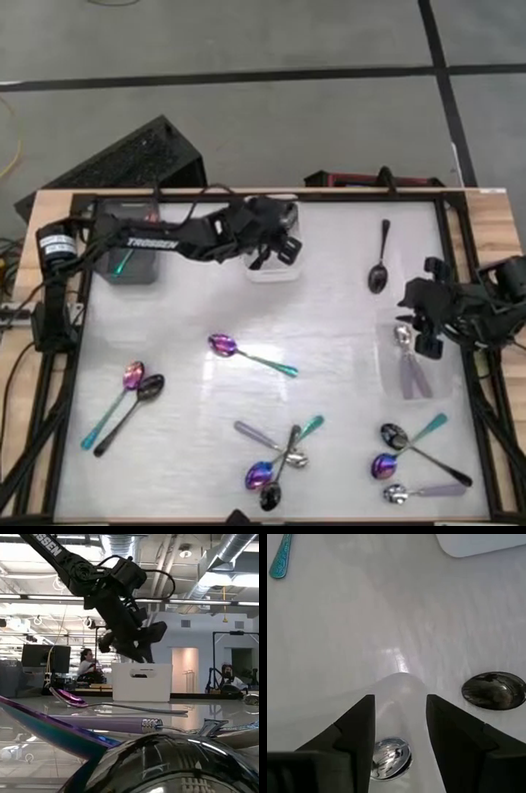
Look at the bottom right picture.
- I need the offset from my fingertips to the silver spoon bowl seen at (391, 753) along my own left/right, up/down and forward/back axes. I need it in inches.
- Left 0.0 inches; down 3.7 inches; forward 2.9 inches.
